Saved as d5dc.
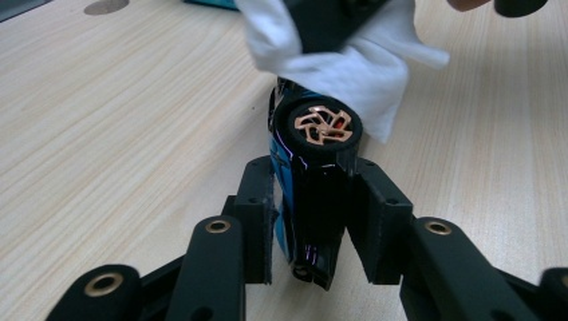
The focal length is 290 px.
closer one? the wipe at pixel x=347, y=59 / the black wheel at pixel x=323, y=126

black wheel

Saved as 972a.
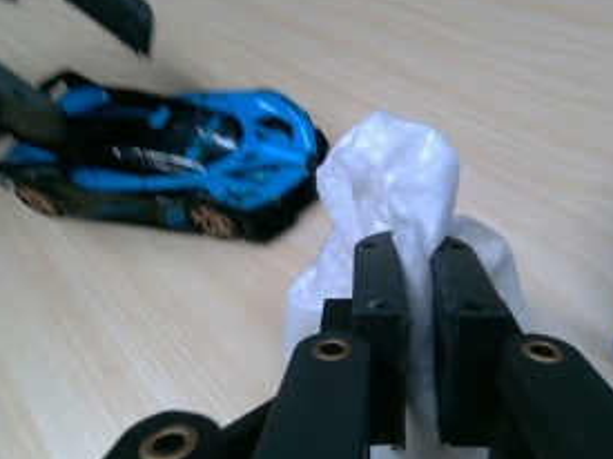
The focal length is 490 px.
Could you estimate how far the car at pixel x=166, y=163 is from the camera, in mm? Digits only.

201

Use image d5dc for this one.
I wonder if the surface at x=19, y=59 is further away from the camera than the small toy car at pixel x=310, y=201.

yep

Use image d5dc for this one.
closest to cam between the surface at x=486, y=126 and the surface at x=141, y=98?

surface at x=486, y=126

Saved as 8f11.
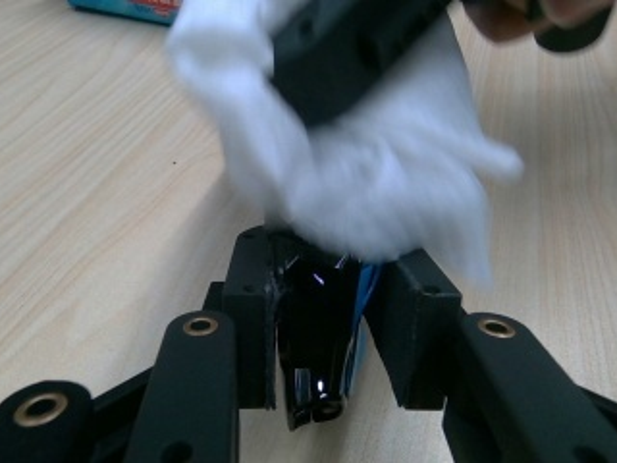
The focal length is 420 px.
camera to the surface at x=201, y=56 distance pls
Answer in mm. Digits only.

64

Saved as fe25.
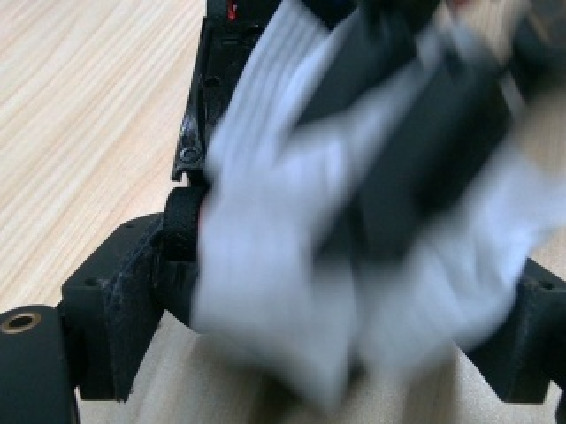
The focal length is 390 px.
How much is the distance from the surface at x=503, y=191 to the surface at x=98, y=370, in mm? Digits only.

73

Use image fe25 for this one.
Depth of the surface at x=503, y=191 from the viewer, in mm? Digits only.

64

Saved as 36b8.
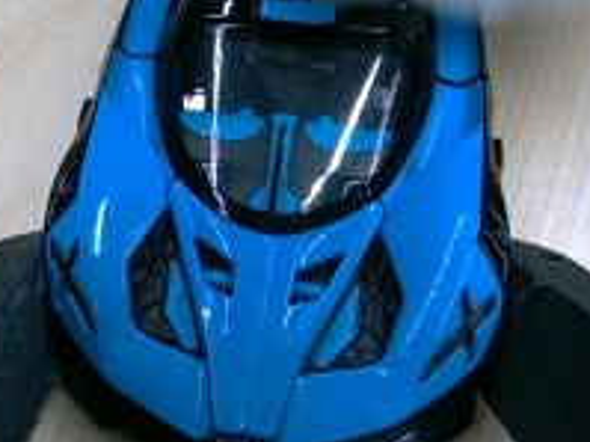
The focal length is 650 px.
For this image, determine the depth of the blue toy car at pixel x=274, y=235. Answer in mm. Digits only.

84

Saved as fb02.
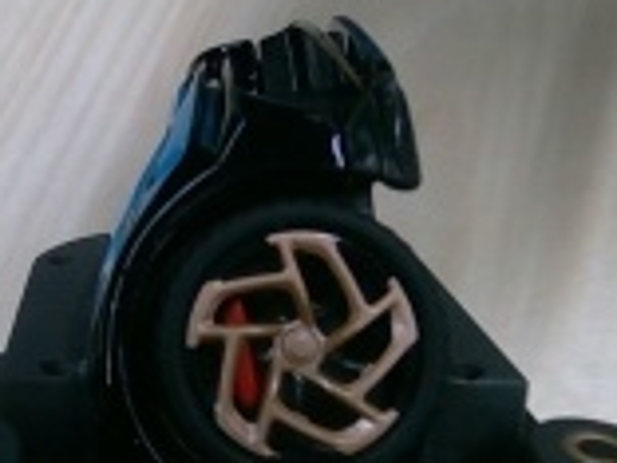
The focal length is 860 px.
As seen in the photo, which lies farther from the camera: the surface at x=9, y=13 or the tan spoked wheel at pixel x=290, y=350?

surface at x=9, y=13

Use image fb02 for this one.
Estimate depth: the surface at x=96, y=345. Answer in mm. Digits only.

78

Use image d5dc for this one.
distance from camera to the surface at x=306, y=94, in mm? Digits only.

90

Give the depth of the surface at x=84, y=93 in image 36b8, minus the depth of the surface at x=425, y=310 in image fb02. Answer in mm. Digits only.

56

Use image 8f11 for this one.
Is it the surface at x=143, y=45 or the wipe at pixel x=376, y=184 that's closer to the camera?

wipe at pixel x=376, y=184

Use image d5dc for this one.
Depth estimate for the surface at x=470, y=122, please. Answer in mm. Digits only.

173

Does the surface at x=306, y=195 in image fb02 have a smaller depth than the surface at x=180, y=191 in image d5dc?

yep

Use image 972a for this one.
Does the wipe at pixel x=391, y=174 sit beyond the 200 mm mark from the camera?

nope

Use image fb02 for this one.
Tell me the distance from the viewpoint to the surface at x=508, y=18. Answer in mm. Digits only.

187

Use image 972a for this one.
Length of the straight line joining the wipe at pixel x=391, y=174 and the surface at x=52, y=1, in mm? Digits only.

432

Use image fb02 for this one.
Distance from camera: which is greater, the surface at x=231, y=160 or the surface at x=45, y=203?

surface at x=45, y=203

